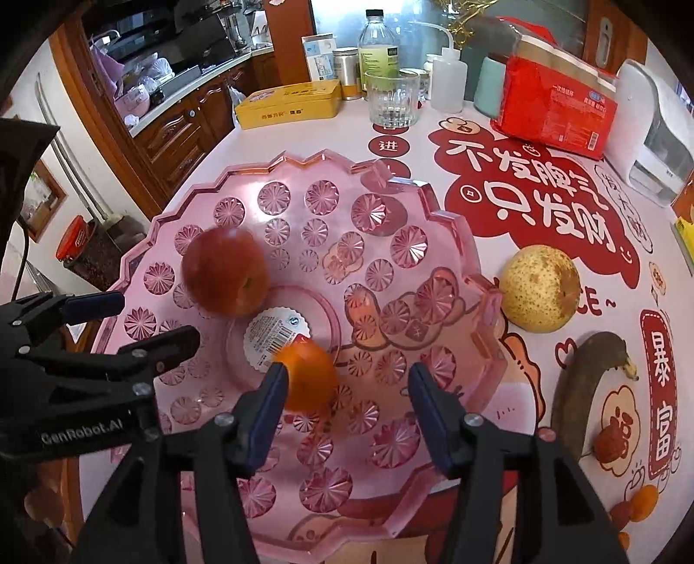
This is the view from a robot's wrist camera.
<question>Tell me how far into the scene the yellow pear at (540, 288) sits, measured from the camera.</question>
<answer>0.141 m</answer>
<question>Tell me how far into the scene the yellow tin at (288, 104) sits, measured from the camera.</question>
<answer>0.352 m</answer>
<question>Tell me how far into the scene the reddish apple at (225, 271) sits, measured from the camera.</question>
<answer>0.150 m</answer>
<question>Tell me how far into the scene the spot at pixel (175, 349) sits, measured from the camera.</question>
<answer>0.108 m</answer>
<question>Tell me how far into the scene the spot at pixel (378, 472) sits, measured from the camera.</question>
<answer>0.106 m</answer>
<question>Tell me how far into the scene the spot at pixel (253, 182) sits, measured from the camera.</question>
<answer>0.207 m</answer>
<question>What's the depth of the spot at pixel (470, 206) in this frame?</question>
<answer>0.249 m</answer>
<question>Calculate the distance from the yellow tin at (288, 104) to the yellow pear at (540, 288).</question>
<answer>0.447 m</answer>
